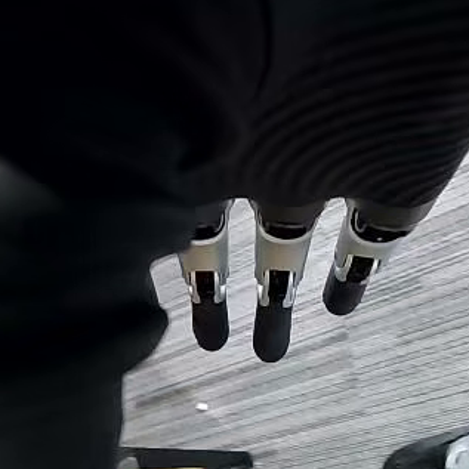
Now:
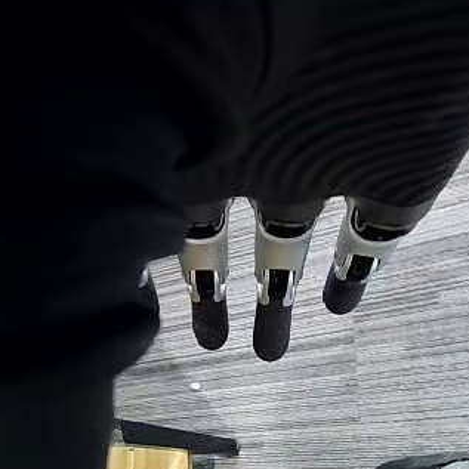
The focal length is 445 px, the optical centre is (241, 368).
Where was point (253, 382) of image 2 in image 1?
[257, 393]
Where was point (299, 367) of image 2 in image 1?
[299, 371]
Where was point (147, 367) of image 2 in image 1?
[153, 396]
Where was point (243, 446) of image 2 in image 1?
[256, 456]
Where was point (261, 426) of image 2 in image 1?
[271, 435]
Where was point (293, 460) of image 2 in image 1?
[307, 463]
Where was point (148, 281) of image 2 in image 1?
on the gripper
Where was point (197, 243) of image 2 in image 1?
on the gripper
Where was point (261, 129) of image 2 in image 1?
on the gripper
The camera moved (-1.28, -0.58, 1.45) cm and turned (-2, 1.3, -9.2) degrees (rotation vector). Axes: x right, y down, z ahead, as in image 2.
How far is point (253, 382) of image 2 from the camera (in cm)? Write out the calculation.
In image 1: (257, 393)
Lens distortion: small
Corrected for the turn = (257, 393) rotated by (2, -1.3, 9.2) degrees = (244, 379)
Shift in x = 244 - 253 = -9 px, too small to triangulate
Depth ≈ 64.9 cm
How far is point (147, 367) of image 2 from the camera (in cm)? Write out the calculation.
In image 1: (153, 396)
Lens distortion: small
Corrected for the turn = (153, 396) rotated by (2, -1.3, 9.2) degrees = (140, 365)
Shift in x = 140 - 147 = -7 px, too small to triangulate
Depth ≈ 73.6 cm
